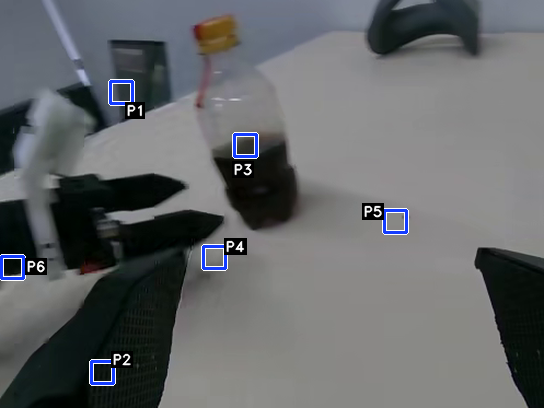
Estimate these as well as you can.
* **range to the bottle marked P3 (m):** 0.308
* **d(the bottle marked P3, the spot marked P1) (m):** 0.674
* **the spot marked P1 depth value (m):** 0.892
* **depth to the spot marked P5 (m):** 0.313
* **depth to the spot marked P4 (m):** 0.333
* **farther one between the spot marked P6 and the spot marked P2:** spot marked P6
